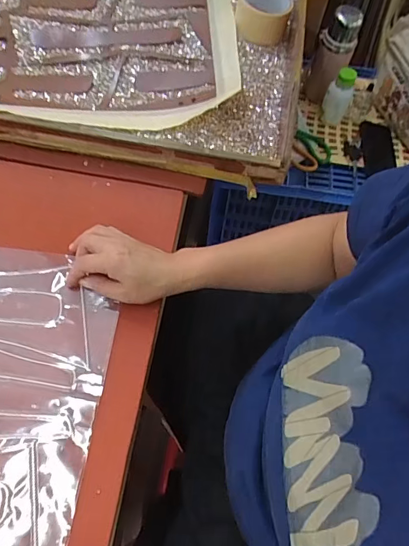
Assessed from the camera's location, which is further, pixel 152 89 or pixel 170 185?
pixel 152 89

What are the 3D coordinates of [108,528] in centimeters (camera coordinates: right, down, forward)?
(-8.8, 23.5, 38.1)

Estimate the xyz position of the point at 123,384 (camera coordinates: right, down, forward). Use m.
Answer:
(-0.086, 0.119, 0.441)

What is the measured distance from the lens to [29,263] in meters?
0.490

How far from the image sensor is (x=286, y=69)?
656 mm

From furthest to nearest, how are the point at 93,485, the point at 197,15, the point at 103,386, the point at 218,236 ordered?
the point at 218,236 → the point at 197,15 → the point at 103,386 → the point at 93,485

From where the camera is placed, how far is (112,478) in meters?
0.401

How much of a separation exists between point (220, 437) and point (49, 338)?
240 mm

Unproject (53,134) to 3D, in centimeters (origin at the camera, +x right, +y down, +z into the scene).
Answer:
(-19.9, -18.2, 55.4)

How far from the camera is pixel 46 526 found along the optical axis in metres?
0.380

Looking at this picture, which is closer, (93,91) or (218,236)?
(93,91)

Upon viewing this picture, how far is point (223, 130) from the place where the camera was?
585mm

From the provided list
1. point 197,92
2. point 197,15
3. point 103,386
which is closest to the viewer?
point 103,386

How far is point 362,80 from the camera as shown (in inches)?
40.45

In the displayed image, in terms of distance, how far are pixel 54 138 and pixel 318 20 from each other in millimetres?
724

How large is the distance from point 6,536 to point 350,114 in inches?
41.57

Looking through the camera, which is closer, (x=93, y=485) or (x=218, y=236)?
(x=93, y=485)

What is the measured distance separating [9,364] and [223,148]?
1.250 feet

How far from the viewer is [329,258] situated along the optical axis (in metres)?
0.469

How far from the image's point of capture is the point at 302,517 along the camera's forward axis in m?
0.290

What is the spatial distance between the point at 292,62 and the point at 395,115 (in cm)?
43.5

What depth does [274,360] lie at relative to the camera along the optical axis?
470 mm

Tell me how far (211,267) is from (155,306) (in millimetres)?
80
